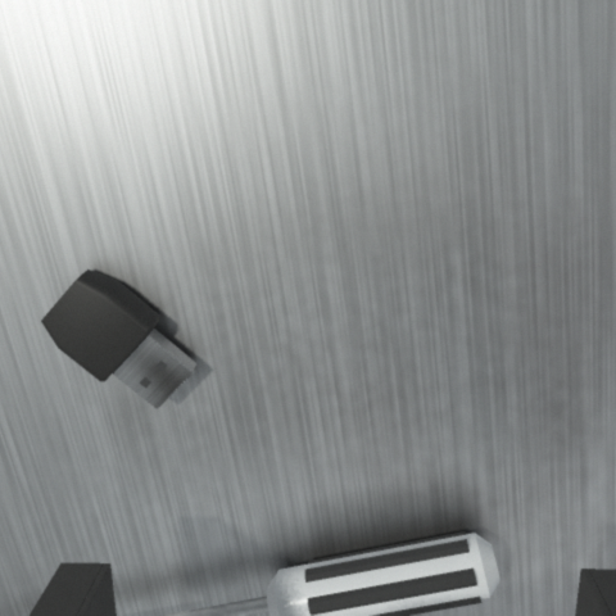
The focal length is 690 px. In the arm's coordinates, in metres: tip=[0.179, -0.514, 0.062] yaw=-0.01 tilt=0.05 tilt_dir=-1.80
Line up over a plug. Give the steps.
Plug: pixel (117, 338)
Spot straight below the gripper: (345, 512)
Gap right in the image ≈ -0.045 m
Gap up in the image ≈ 0.047 m
Image right, in the arm's axes = (cos(yaw), sin(yaw)) = (cos(-0.01), sin(-0.01)) = (1.000, -0.010)
Image up, in the arm's axes = (-sin(yaw), cos(yaw)) = (0.010, 1.000)
Move = gap right × image right + gap up × image up = -0.045 × (1.000, -0.010) + 0.047 × (0.010, 1.000) = (-0.045, 0.047) m
New position = tip + move = (0.179, -0.514) + (-0.045, 0.047) = (0.134, -0.467) m
Length of the move = √((-0.045)² + 0.047²) = 0.065 m
Lined up already (within 0.02 m)? 0.065 ≥ 0.02, so no
